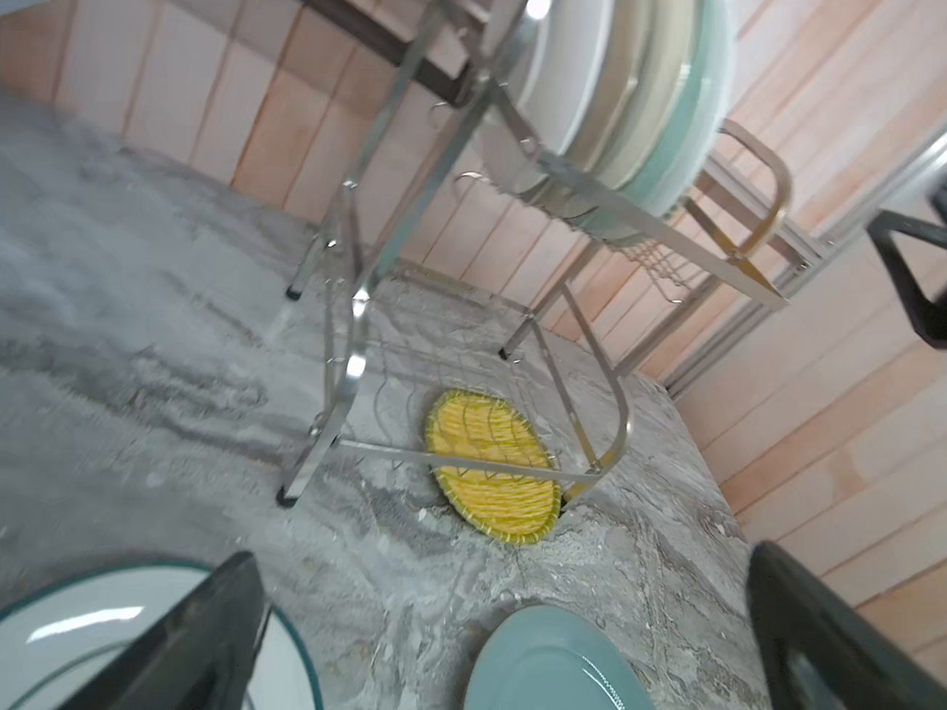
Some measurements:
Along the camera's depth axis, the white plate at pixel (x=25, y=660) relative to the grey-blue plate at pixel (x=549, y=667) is closer.
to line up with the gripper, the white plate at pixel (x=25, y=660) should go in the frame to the right.
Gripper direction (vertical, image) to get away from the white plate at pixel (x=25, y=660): up.
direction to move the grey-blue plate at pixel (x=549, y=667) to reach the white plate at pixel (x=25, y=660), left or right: left
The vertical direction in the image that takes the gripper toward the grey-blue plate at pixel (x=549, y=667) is down.
